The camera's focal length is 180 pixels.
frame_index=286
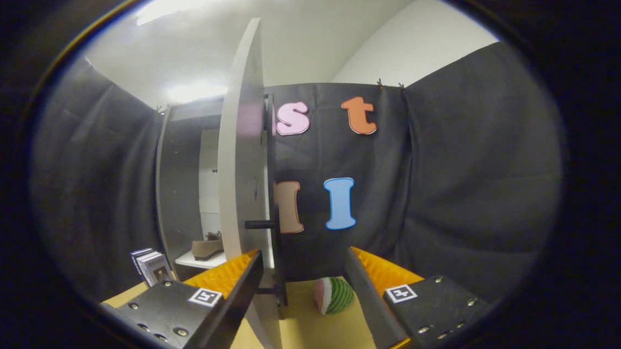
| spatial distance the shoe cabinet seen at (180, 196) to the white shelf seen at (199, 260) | 27.9 cm |
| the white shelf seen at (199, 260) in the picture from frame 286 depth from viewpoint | 43.8 cm |
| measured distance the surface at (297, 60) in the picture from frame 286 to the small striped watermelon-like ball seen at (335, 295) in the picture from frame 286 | 272.8 cm |
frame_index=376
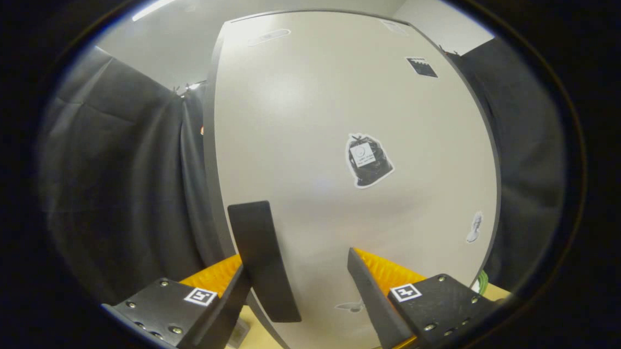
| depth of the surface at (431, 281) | 6.5 cm |
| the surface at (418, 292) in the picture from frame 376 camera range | 5.9 cm |
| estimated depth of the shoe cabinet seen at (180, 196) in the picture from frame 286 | 53.7 cm |
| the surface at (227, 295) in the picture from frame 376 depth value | 6.8 cm |
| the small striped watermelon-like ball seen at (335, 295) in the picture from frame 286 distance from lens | 56.3 cm |
